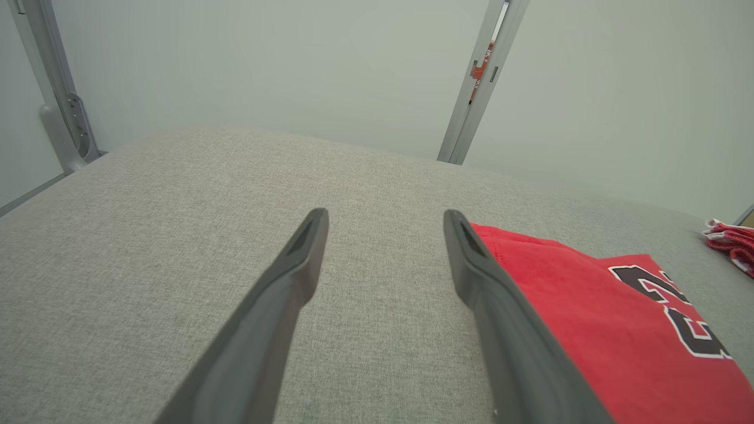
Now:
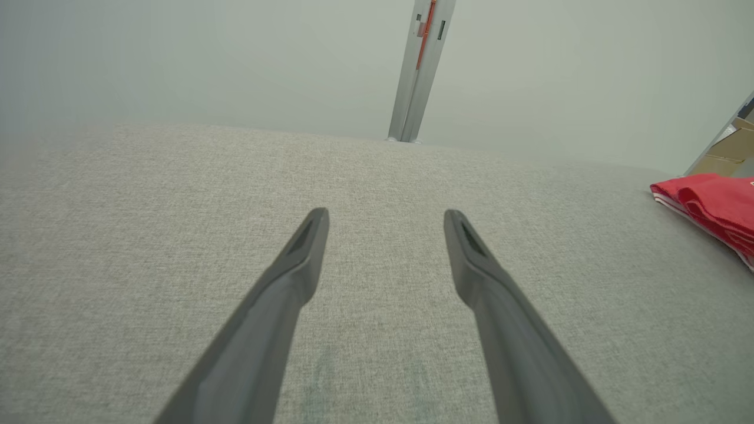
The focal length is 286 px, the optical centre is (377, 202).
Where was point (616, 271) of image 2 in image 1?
hidden
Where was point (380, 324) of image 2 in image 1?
[439, 276]
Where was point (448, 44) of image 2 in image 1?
[498, 87]
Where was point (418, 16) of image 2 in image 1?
[475, 62]
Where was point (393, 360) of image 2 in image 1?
[447, 297]
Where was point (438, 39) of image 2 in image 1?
[490, 81]
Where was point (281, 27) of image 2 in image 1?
[360, 63]
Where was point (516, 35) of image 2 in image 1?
[562, 81]
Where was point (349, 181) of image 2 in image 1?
[414, 185]
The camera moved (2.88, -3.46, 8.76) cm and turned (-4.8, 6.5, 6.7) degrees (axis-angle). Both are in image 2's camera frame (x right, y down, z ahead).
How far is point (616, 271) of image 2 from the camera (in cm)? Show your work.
Same point in image 1: hidden, so can't triangulate
Estimated depth ≈ 23.9 cm
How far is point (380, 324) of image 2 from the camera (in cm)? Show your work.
Same point in image 1: (439, 276)
Lens distortion: small
Without the rotation = (439, 276) rotated by (4.8, -6.5, -6.7) degrees = (412, 244)
Shift in y = 244 - 324 = -80 px
Pixels from centre = 244 - 202 = 42 px
Depth = (focal length × move down - pixels from centre × move ahead) / shift = (286 × (-3.46) - 42 × 8.76) / (-80) = (-989.56 - 367.92) / (-80) = -1357.48 / (-80) = 17.0 cm
